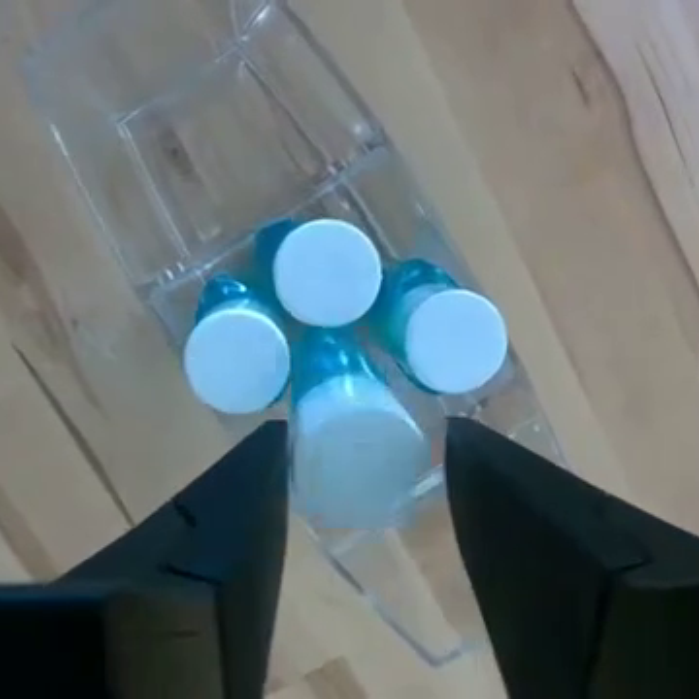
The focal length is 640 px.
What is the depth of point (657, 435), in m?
0.248
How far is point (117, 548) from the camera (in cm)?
6.4
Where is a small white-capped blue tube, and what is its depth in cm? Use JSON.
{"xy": [237, 358], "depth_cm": 13.3}
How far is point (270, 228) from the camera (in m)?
0.215
